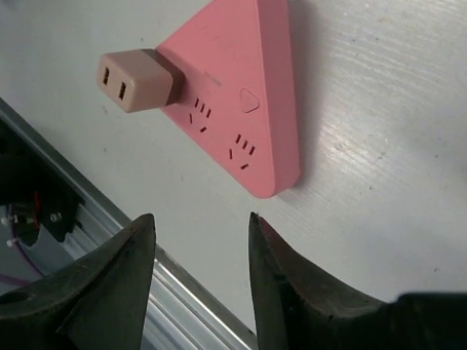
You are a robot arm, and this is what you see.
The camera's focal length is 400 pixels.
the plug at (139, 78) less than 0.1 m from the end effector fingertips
No
